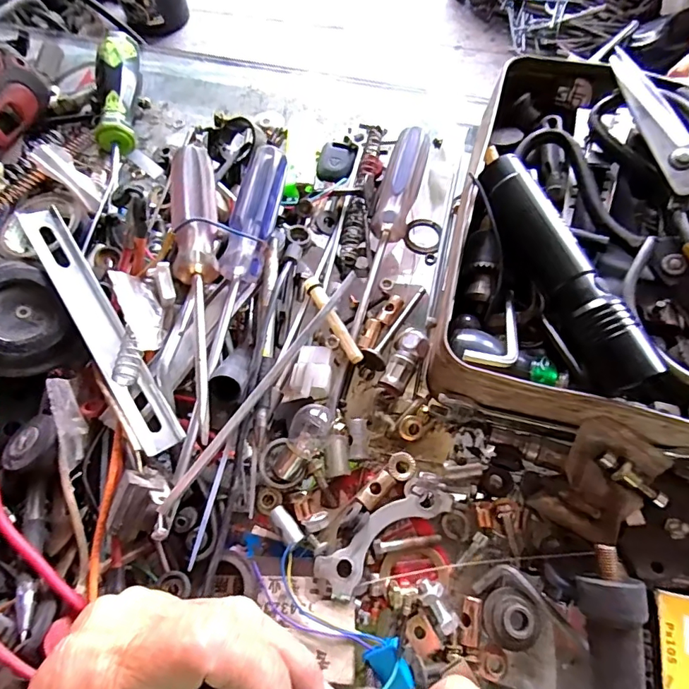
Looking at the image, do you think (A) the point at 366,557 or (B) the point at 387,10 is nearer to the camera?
(A) the point at 366,557

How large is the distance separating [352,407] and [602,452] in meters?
0.139

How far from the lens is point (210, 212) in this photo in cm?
28.5

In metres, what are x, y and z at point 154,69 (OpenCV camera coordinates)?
(-0.170, -0.247, 0.420)

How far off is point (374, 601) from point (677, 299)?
8.80 inches

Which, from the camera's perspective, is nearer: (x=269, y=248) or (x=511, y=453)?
(x=511, y=453)

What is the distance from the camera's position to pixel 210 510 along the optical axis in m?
0.245

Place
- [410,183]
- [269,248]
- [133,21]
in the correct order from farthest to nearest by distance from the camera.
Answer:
[133,21] > [410,183] > [269,248]

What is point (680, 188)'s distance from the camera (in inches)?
9.78

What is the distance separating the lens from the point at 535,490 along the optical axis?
25.3 centimetres

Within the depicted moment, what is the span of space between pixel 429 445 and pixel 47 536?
21.0 centimetres

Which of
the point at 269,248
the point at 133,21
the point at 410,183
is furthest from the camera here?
the point at 133,21

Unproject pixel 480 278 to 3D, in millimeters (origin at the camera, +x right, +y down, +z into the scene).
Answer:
(81, -39, 278)

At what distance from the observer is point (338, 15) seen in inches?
84.04

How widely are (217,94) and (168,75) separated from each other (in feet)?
0.181

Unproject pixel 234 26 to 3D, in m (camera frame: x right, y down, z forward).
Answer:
(-0.488, -1.414, 2.076)

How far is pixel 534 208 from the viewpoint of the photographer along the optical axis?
9.85 inches

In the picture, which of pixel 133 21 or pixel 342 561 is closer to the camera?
pixel 342 561

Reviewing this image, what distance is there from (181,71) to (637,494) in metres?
0.479

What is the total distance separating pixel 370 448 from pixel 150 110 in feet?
1.106

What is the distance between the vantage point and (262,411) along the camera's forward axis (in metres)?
0.265

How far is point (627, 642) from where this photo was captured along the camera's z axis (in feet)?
0.666

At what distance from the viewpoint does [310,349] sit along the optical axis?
289 mm
